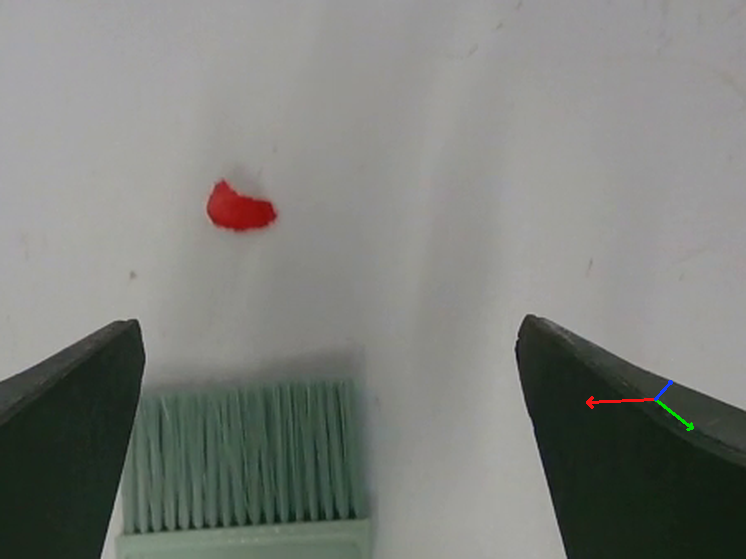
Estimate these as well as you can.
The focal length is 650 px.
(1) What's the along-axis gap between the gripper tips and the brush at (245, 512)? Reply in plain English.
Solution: 1.6 cm from the fingertips.
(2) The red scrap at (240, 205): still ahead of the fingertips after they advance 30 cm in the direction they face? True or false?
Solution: false
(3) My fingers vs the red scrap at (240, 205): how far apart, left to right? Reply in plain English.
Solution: That's 4.6 cm to the left.
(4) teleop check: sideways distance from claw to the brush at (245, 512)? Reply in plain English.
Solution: 3.9 cm to the left to line up with the brush at (245, 512).
